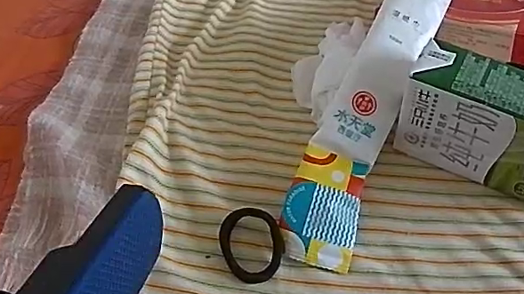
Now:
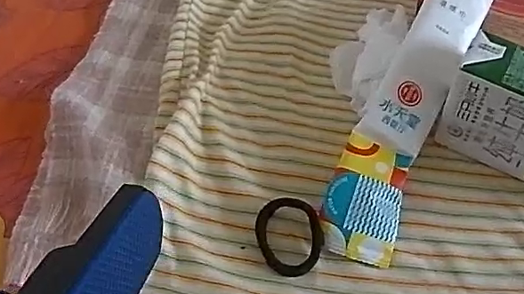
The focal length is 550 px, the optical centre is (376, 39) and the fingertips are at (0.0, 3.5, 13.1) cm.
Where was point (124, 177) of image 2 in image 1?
[97, 191]
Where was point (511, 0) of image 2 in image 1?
[468, 7]
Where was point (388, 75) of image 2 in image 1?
[343, 87]
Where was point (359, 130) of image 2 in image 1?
[316, 140]
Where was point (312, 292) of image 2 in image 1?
out of view
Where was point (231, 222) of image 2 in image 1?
[197, 233]
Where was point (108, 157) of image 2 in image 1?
[80, 175]
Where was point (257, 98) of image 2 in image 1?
[221, 114]
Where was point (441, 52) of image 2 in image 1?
[395, 62]
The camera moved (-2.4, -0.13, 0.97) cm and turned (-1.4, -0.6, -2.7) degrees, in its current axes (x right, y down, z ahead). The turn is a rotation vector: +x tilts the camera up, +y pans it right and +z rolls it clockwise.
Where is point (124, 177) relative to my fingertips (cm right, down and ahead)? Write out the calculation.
Same point in image 1: (97, 191)
Lens distortion: too large to triangulate
Depth ≈ 26.8 cm
Right of the camera ≈ -13.6 cm
Down from the camera ≈ 7.4 cm
Offset = (right, down, depth) - fingertips = (-13.6, 7.4, 26.8) - (0.0, 3.5, 13.1) = (-13.6, 3.9, 13.7) cm
Between the fingers? no
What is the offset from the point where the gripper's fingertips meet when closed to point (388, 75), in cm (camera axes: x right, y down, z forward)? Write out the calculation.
Same point in image 1: (343, 87)
Lens distortion: small
With the camera's turn undone = (343, 87) rotated by (1.4, 0.6, 2.7) degrees = (347, 72)
Disparity in x = 347 - 388 = -41 px
Pixels from centre = 347 - 376 = -29 px
Depth = (focal length * move right - pixels from centre * move ahead) / disparity = (550 * (-2.4) - (-29) * 0.97) / (-41) = (-1320 - (-28.13)) / (-41) = -1291.87 / (-41) = 31.5 cm
Right of the camera = (x - centre x) * depth / focal length = (388 - 376) * 31.5 / 550 = 0.7 cm
Down from the camera = (y - centre y) * depth / focal length = (75 - 39) * 31.5 / 550 = 2.1 cm
Offset = (right, down, depth) - fingertips = (0.7, 2.1, 31.5) - (0.0, 3.5, 13.1) = (0.7, -1.4, 18.4) cm
Between the fingers? no
